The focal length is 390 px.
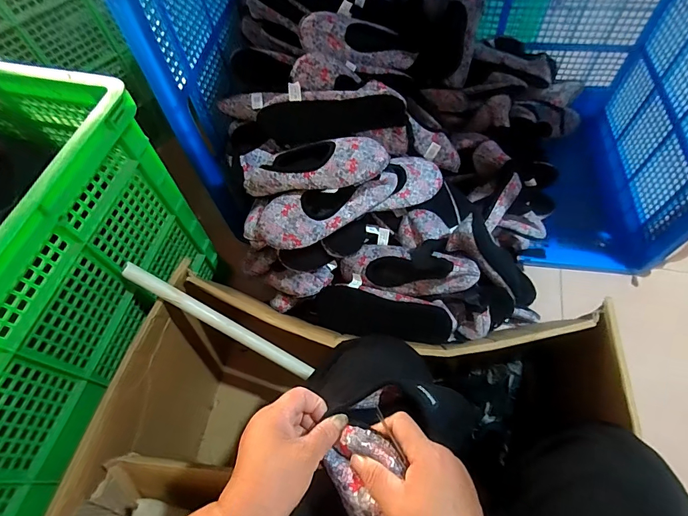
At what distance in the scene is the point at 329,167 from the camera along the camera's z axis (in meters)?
0.638

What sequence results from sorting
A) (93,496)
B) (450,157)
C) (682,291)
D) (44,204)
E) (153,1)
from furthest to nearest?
(682,291) → (450,157) → (153,1) → (93,496) → (44,204)

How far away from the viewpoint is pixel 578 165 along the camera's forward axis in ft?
3.975

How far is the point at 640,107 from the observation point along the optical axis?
1.014 metres

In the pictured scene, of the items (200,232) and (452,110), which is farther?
(452,110)

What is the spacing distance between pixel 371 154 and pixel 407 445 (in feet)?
1.483

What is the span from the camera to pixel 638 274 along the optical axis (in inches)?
37.23

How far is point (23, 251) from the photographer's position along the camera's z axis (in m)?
0.471

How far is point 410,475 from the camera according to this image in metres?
0.298

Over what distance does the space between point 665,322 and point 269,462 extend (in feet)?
4.969

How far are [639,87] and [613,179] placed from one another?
0.237 metres

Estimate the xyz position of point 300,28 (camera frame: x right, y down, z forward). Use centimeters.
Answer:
(-8.3, -44.2, 77.2)

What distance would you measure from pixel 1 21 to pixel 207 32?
44.9cm

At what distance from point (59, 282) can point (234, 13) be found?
69.6 centimetres

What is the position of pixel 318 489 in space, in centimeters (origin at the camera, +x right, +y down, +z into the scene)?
(-2.5, 23.1, 38.6)

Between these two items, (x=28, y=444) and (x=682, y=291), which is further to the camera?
(x=682, y=291)

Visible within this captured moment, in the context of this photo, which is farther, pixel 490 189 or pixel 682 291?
pixel 682 291

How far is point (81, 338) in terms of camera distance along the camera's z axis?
22.96 inches

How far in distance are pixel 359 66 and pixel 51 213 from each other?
0.612 m

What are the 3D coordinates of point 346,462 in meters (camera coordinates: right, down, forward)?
(0.003, 0.180, 0.340)

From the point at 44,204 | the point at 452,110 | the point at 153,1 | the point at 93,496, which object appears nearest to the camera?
the point at 44,204

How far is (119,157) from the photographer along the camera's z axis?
0.591 metres

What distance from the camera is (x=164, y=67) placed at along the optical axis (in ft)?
2.195
